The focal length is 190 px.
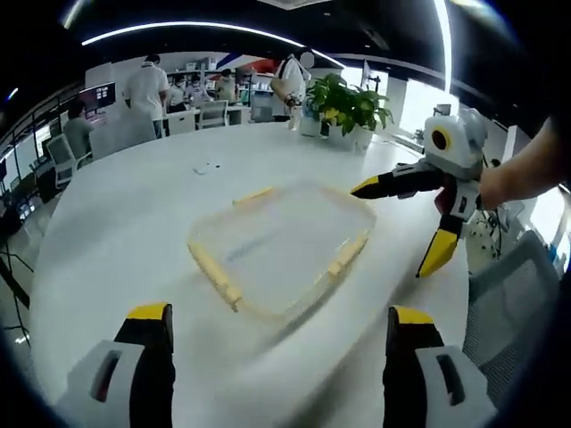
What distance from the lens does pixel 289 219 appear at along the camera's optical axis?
0.291 meters

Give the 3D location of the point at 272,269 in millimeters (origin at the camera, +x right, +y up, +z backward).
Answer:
(-12, -56, -211)

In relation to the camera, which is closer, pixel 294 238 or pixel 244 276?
pixel 244 276

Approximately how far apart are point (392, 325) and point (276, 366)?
0.103 m

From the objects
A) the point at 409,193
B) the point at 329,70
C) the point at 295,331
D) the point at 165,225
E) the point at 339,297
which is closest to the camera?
the point at 295,331

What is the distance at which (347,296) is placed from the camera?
188 millimetres

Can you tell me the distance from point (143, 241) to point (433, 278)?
0.430 m

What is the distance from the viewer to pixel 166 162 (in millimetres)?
458

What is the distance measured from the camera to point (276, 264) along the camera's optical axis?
0.218 m

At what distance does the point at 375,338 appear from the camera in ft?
0.476

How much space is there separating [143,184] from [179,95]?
4898 mm

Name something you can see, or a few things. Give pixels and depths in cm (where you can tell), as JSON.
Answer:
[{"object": "round white table", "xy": [116, 232]}, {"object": "clear container", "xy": [281, 254]}, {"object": "potted plant", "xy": [348, 105], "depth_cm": 60.9}]

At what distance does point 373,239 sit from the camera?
27.3 centimetres

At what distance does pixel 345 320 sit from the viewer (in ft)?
0.536

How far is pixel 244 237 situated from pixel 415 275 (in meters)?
0.250

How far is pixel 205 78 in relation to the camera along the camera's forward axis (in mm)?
3590

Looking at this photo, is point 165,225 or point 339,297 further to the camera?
point 165,225

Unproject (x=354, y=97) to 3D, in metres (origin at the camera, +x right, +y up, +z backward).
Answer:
(0.278, 0.479, -0.581)
